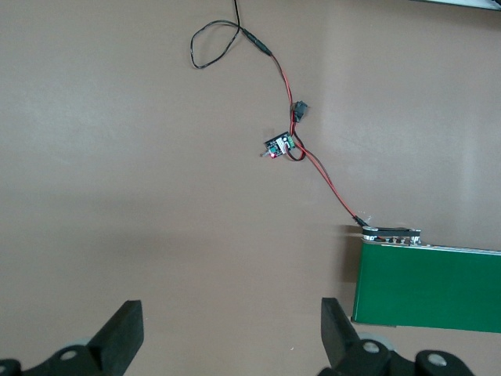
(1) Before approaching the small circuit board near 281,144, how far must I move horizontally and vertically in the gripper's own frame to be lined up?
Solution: To center the small circuit board near 281,144 on the tool axis, the gripper moves 0.063 m to the right and 0.115 m up.
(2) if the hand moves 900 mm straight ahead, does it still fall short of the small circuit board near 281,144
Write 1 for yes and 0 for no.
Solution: 0
